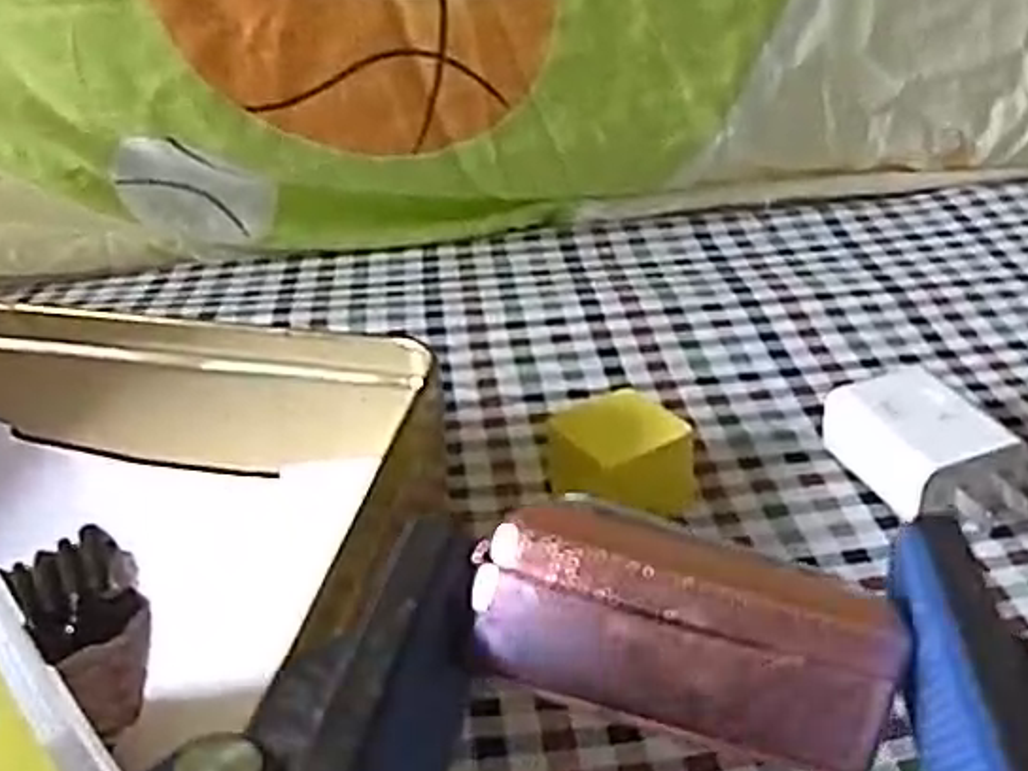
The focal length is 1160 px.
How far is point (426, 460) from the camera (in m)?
0.25
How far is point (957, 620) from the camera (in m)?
0.10
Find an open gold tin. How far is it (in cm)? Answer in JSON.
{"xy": [189, 354], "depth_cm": 28.6}
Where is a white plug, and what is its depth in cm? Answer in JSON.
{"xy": [913, 439], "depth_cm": 29.8}
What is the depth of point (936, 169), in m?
0.52
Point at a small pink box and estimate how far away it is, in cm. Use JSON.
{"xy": [690, 637], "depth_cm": 9.7}
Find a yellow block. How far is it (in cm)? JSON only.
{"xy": [620, 448], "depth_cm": 28.9}
